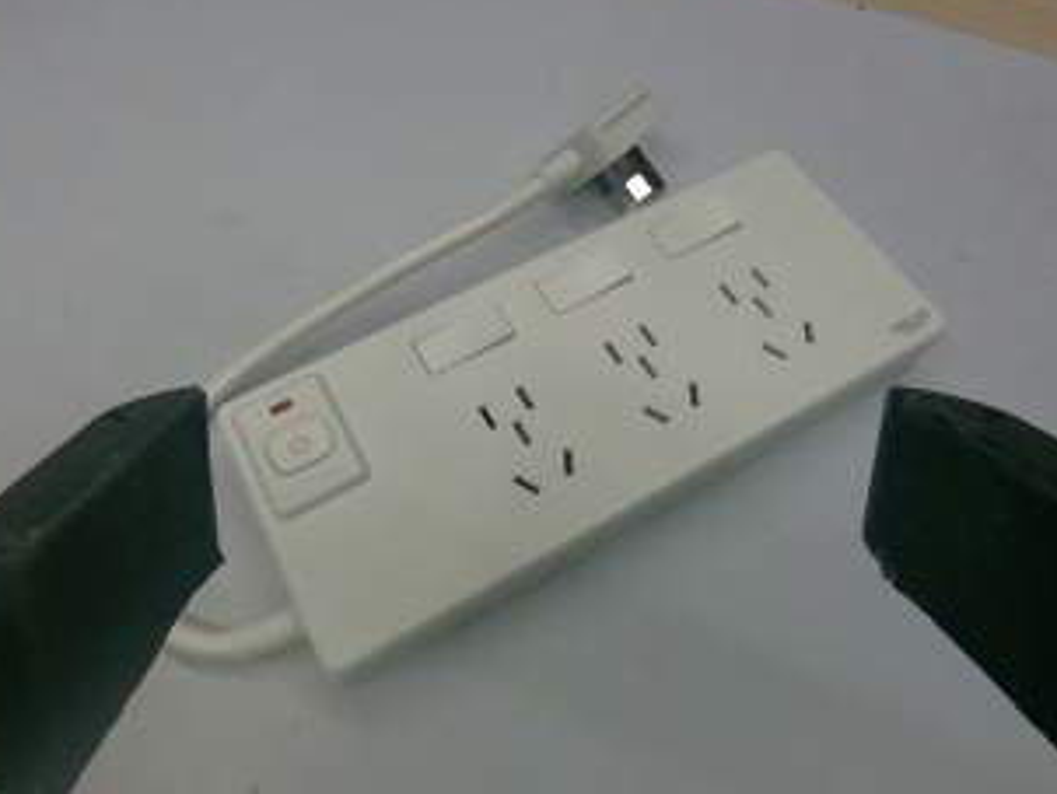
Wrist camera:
Input: If a detector's box slid from the power button located at x=302, y=442 onto the plug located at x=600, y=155 by mistake, did it slide left or right?
Output: right
Input: In the camera's view, which way would the power button located at x=302, y=442 need to slide to line up with the plug: right or left?
Output: right
